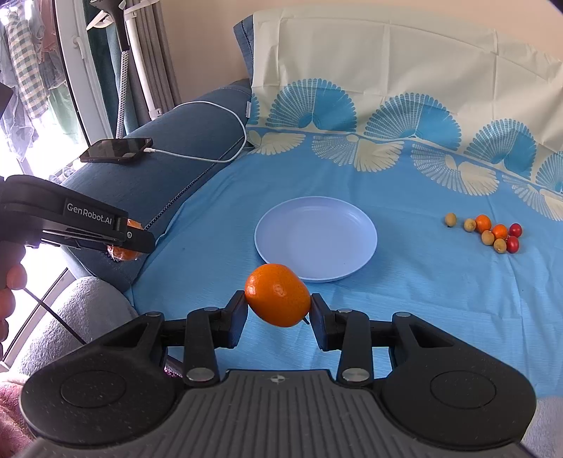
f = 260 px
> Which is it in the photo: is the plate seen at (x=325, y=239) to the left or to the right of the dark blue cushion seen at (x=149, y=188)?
right
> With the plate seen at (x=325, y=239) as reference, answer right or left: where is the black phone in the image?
left
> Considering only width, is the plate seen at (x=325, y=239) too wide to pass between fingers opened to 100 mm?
Yes.
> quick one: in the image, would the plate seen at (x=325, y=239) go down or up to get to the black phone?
up
